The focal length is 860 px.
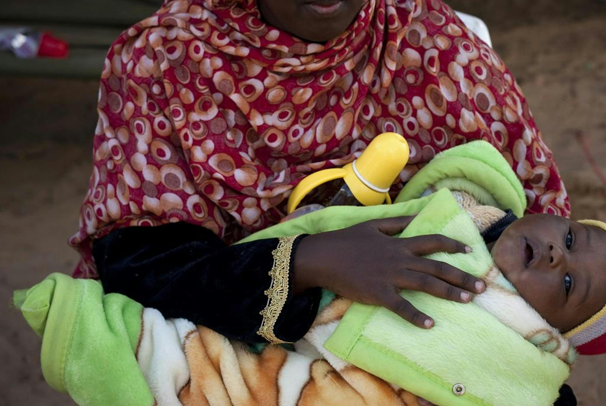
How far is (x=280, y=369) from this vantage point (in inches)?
71.6

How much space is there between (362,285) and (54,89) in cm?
455

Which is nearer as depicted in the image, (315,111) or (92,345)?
(92,345)

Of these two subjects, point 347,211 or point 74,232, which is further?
point 74,232

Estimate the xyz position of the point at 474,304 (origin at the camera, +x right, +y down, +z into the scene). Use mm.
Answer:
(346, 204, 1716)

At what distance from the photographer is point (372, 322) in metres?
1.73

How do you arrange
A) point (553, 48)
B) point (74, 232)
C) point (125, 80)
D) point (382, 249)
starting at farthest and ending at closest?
point (553, 48) > point (74, 232) > point (125, 80) > point (382, 249)

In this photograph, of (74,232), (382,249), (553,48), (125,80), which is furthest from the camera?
(553,48)

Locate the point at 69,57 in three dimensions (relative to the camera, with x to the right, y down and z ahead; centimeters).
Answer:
(-117, -74, 438)

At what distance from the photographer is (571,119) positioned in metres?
5.10

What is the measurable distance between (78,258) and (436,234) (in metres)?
2.69

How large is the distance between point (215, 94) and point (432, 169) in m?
0.56

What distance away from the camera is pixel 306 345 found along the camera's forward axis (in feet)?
6.16

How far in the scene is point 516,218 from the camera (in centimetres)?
201

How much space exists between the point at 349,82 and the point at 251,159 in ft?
1.06

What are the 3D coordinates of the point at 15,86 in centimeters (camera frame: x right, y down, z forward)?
(-193, -78, 588)

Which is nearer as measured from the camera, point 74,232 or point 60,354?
point 60,354

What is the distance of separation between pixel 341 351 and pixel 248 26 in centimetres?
83

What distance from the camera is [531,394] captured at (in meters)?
1.73

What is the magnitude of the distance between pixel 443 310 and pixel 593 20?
5.07m

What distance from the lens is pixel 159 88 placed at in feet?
6.96

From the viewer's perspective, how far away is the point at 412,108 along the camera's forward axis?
2241 mm

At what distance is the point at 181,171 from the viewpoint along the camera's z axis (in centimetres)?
212
